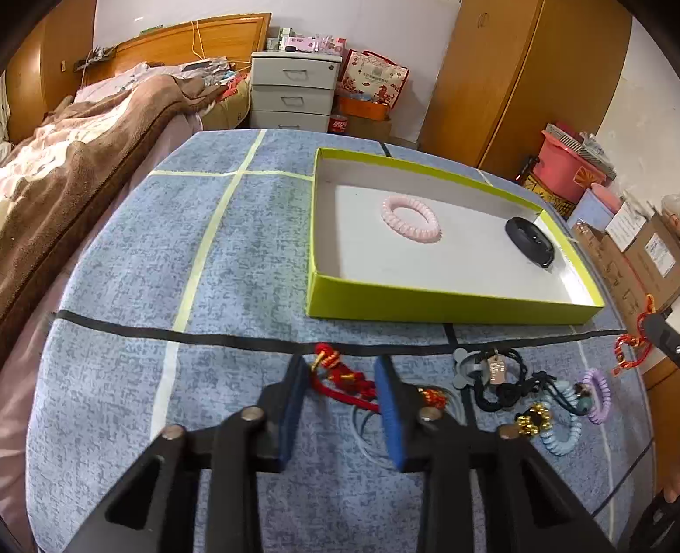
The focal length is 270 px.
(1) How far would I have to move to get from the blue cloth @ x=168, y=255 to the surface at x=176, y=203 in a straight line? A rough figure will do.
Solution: around 6 centimetres
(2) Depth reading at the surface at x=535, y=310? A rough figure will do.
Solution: around 15 centimetres
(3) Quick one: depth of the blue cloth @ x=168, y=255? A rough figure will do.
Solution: around 15 centimetres
